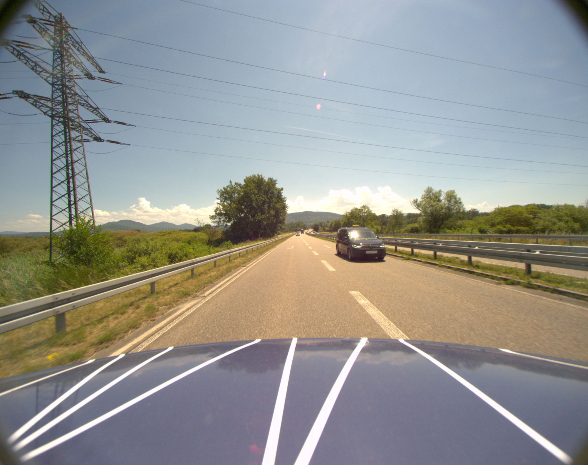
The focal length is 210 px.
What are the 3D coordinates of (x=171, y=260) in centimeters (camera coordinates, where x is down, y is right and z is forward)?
(153, -732, 1227)

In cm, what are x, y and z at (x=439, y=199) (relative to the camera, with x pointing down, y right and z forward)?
(-790, 3180, 4555)

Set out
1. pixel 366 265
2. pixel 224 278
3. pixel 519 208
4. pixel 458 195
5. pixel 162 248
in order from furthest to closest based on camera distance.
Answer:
pixel 458 195 → pixel 519 208 → pixel 162 248 → pixel 366 265 → pixel 224 278

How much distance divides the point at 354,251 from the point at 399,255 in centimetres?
277

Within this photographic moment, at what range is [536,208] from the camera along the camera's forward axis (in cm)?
3297

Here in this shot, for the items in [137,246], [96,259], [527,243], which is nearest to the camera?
[96,259]

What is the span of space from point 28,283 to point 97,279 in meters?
6.87

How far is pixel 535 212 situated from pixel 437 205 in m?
13.5

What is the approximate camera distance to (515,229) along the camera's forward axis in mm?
30384

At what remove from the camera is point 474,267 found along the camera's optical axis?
26.3 feet

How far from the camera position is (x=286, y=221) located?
6195 centimetres

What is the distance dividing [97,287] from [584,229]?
169ft

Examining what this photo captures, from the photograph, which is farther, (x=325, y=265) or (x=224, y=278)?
(x=325, y=265)

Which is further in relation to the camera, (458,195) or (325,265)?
(458,195)

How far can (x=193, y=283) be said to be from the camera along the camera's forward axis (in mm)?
6829

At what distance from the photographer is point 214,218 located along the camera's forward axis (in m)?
47.5

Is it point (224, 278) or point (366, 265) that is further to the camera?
point (366, 265)

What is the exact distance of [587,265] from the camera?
5009 millimetres

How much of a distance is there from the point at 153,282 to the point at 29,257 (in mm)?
37036

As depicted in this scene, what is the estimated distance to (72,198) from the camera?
2081 centimetres

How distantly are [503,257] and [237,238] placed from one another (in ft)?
168

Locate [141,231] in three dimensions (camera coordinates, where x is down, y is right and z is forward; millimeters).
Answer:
(-721, -35576, 47876)

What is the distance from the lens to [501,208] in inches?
1407
